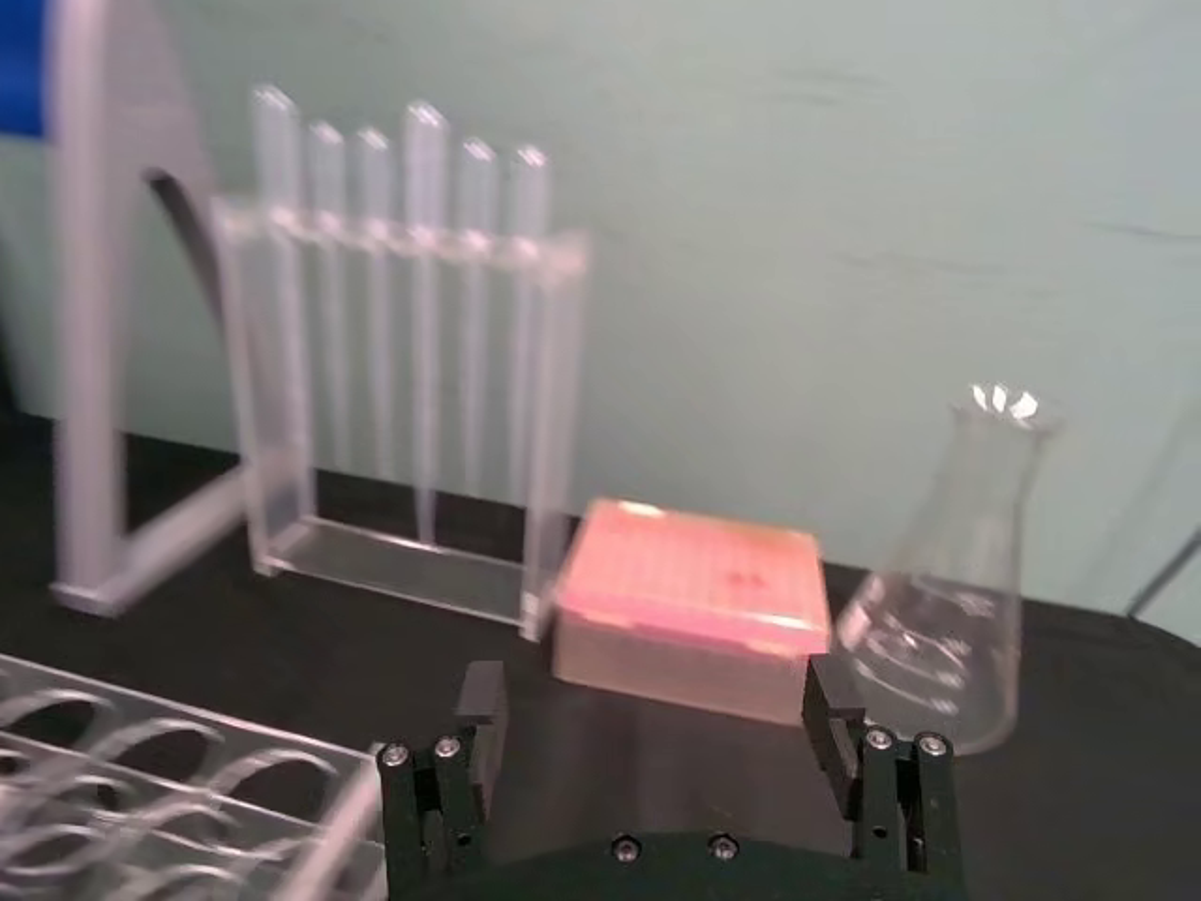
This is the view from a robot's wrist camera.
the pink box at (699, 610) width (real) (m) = 0.12
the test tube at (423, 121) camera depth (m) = 0.29
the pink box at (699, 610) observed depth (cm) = 31
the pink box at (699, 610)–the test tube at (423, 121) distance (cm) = 23
